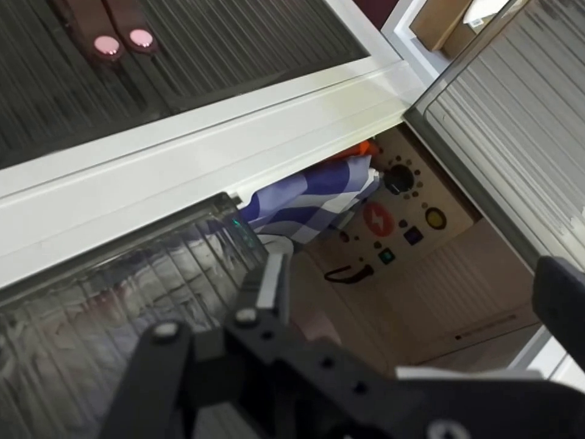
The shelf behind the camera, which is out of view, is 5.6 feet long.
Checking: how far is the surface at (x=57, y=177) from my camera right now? The surface at (x=57, y=177) sits 26.4 centimetres from the camera.
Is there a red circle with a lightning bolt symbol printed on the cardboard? Yes, the cardboard has a red circle with a lightning bolt on it.
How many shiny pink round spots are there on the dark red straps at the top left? There are two shiny pink round spots.
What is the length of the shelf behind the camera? 5.6 feet
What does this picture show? It shows a black gripper in front of white-framed units with ribbed, see-through panels, with an opening that reveals printed cardboard and a blue and white patterned item.
